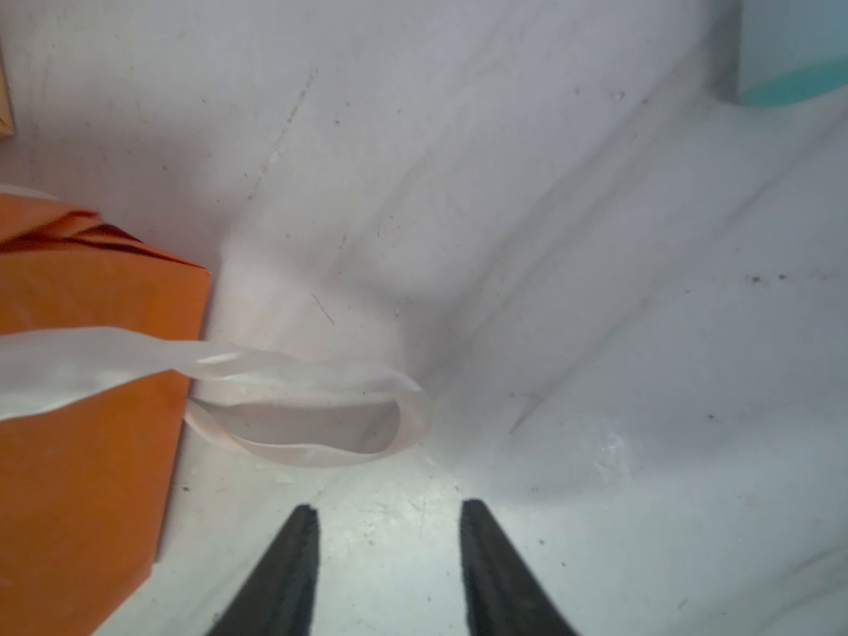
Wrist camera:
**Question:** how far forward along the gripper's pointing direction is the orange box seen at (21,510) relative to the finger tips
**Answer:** For the fingertips to be even with the orange box seen at (21,510), the arm must advance 0.6 cm.

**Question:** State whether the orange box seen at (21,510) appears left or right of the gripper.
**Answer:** With respect to the fingers, the orange box seen at (21,510) is located on the left.

